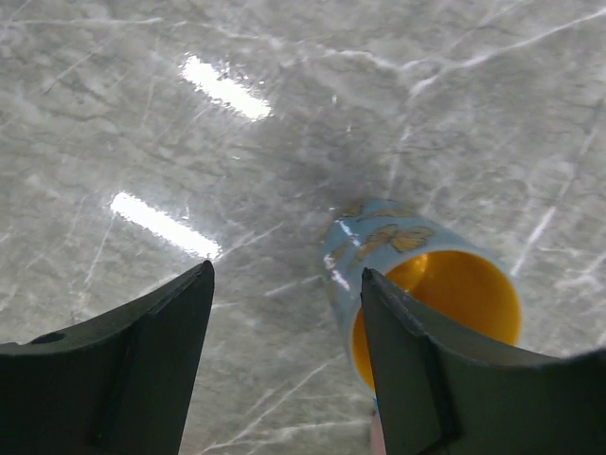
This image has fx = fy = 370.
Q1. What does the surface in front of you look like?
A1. It is a shiny grey surface with a marble-like pattern of pale veins and brownish specks.

Q2. From the wrist camera view, how far is the light blue cup at 417,276 from the fingertips, in inches? Tell me briefly.
A2. It measures 5.7 in.

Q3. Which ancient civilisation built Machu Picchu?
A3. The Inca

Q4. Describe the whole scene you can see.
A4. Two black gripper fingers reach in from the bottom over a grey marble-patterned surface. A light blue cup with brownish markings and an orange-yellow inside is near the right finger, which hides part of it. Two bright streaks of reflected light show on the left side of the surface.

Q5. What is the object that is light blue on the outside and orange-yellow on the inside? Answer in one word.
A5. Cup

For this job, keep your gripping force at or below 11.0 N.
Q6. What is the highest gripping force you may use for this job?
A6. You may use a gripping force of up to 11.0 N.

